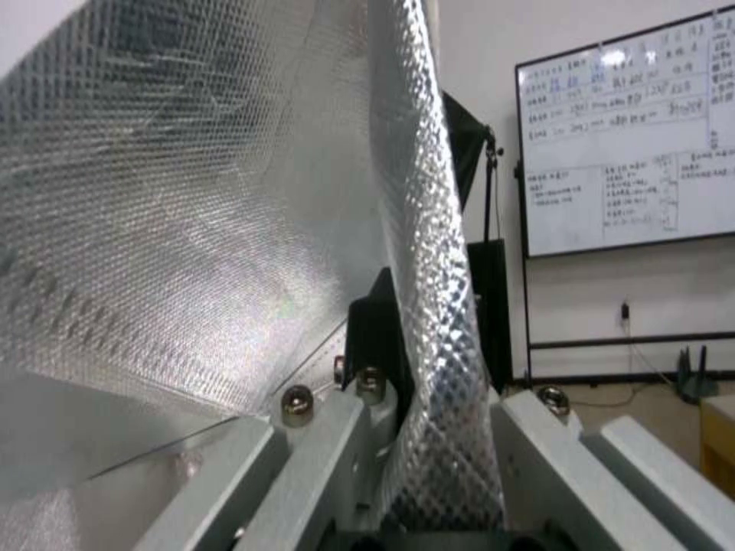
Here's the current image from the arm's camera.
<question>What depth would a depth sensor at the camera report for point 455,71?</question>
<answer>From the viewpoint of this photo, point 455,71 is 2.47 metres away.</answer>
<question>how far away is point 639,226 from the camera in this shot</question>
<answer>The image puts point 639,226 at a depth of 2.13 metres.</answer>
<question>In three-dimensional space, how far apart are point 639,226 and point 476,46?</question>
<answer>The 3D distance between point 639,226 and point 476,46 comes to 1.28 metres.</answer>
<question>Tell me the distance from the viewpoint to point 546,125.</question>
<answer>Point 546,125 lies at roughly 2.18 metres from the camera.</answer>
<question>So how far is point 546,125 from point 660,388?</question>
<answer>Straight-line distance, point 546,125 to point 660,388: 1.53 metres.</answer>
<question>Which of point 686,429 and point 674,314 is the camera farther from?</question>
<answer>Looking at point 686,429 and point 674,314, the one further back is point 674,314.</answer>
